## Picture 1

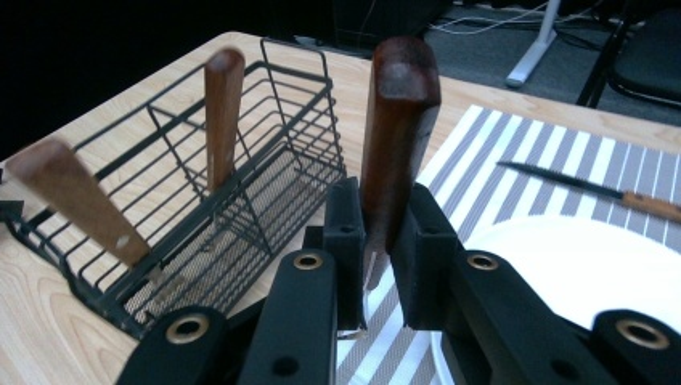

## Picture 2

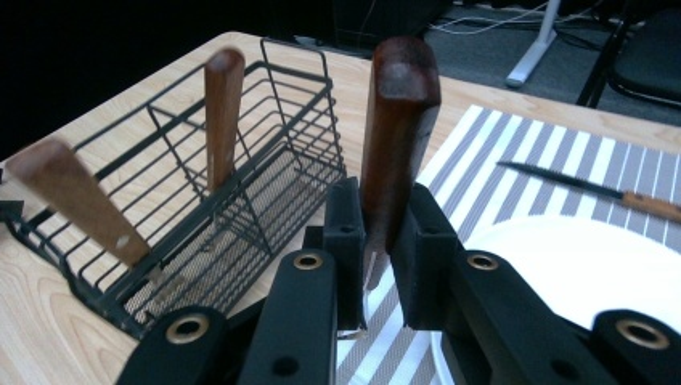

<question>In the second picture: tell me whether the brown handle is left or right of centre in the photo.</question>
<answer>left</answer>
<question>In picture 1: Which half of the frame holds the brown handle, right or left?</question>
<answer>left</answer>
